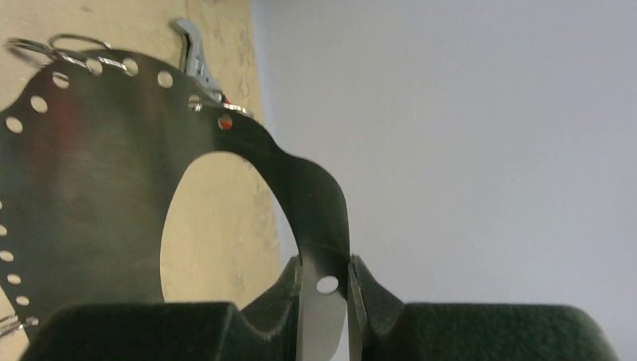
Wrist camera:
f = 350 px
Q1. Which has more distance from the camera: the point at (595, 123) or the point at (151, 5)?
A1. The point at (595, 123)

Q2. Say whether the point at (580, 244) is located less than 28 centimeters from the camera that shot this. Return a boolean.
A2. False

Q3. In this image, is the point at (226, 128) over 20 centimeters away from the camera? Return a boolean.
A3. False

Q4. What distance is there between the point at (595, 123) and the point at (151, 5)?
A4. ~66.9 centimeters

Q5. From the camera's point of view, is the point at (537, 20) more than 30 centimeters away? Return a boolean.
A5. True

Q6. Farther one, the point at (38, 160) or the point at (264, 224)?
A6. The point at (264, 224)

